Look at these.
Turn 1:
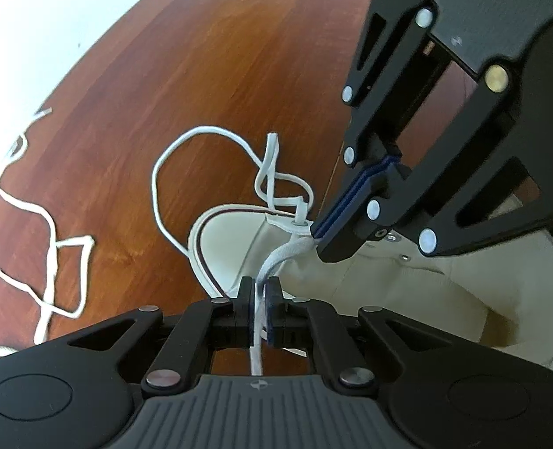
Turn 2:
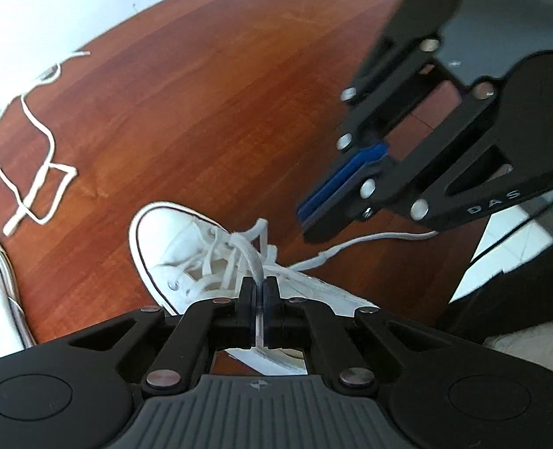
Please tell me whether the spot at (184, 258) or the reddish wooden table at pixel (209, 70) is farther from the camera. reddish wooden table at pixel (209, 70)
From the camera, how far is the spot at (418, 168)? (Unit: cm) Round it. 11
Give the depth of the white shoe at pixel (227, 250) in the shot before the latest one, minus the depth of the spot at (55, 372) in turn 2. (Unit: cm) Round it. 17
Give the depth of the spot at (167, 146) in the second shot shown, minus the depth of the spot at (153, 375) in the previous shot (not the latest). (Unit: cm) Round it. 31
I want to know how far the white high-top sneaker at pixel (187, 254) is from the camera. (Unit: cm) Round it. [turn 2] 26
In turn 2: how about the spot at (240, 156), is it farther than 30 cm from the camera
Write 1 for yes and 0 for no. 1
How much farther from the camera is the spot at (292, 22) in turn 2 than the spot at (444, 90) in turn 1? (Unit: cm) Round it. 18
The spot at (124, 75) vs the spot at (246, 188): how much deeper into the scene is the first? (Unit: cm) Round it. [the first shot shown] 11
